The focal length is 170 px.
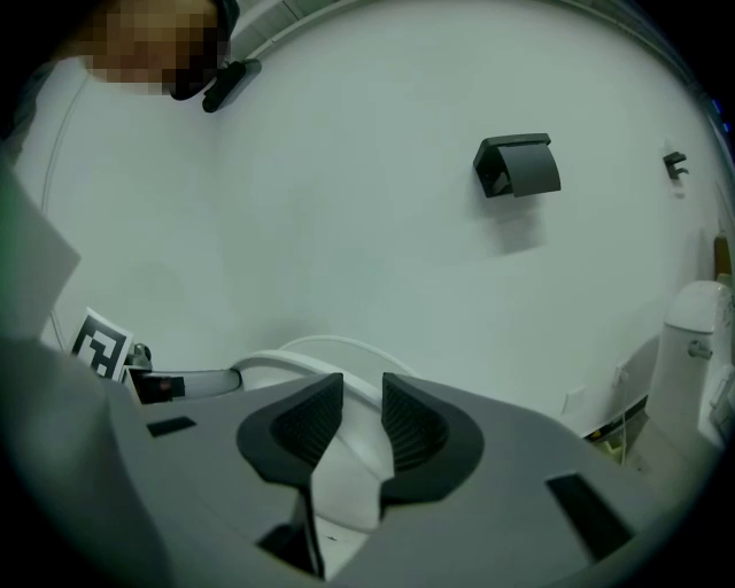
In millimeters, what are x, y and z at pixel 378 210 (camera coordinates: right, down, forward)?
(31, -209, 431)

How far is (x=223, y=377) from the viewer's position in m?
0.134

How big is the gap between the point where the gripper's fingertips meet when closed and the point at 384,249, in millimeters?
373

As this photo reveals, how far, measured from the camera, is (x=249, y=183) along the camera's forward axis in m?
0.570

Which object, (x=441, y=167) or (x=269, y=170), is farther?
(x=269, y=170)

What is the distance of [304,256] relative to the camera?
52.1 centimetres

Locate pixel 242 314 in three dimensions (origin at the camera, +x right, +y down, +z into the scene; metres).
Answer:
(-0.549, 0.105, 0.671)

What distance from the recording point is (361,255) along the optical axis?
0.462 m

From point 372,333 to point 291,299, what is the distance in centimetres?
30.0

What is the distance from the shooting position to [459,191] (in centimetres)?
36.0

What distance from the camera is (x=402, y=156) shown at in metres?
0.388

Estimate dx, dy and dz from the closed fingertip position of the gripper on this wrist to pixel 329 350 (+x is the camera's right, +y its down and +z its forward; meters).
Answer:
(-0.039, 0.020, 0.095)

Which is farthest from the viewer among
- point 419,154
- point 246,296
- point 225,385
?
point 246,296

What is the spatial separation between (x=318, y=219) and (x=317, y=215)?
15mm

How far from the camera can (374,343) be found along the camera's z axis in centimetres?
48.2

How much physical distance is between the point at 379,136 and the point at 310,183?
0.251m

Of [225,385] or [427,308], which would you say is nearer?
[225,385]

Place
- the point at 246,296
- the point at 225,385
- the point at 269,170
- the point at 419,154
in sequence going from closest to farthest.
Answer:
the point at 225,385 < the point at 419,154 < the point at 269,170 < the point at 246,296

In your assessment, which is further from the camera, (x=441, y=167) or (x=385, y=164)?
(x=385, y=164)

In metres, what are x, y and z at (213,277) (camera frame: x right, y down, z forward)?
(-0.699, -0.059, 0.636)

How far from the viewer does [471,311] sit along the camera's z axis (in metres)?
0.389

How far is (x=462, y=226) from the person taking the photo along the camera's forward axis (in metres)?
0.372

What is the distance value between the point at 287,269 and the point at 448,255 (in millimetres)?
490

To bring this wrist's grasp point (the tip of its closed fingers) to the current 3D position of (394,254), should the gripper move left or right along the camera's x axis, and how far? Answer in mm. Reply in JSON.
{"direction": "right", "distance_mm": 78}

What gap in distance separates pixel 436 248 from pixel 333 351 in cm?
33.9

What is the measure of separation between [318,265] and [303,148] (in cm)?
41.7

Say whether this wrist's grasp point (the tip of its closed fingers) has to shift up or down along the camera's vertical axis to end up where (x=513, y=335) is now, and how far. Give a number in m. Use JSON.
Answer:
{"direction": "down", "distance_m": 0.064}
